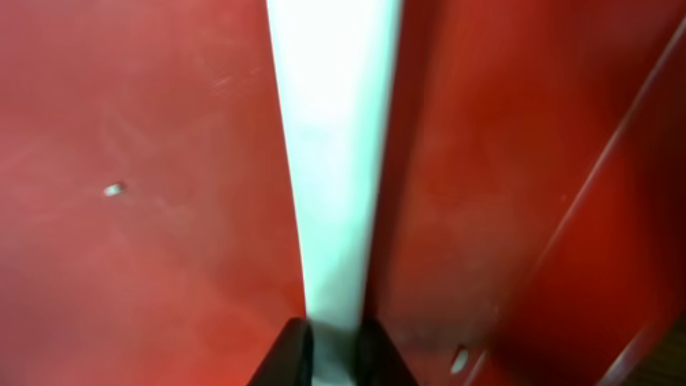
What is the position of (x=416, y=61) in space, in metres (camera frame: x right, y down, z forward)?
(0.011, -0.021, 0.069)

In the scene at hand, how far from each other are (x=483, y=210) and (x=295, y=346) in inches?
1.63

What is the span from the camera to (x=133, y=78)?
0.080 meters

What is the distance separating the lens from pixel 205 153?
8.4 cm

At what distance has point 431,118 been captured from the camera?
0.074 m

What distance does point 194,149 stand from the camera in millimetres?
84

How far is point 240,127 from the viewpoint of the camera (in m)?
0.080

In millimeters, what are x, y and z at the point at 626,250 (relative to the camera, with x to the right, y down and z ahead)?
(49, 10, 78)

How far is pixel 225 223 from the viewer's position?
9.1 centimetres

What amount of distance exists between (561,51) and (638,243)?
0.116ft

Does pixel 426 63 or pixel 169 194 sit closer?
pixel 426 63

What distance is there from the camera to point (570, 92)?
70mm

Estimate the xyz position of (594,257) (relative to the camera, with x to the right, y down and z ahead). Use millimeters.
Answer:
(45, 11, 80)

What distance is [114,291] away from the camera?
0.105 metres

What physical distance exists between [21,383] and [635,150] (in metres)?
0.161

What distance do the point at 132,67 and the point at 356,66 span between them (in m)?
0.041

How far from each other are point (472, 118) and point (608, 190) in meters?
0.026

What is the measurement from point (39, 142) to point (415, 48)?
0.252 ft

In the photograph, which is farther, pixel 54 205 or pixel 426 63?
pixel 54 205

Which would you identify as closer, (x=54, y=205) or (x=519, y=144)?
(x=519, y=144)

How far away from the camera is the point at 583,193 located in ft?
0.252
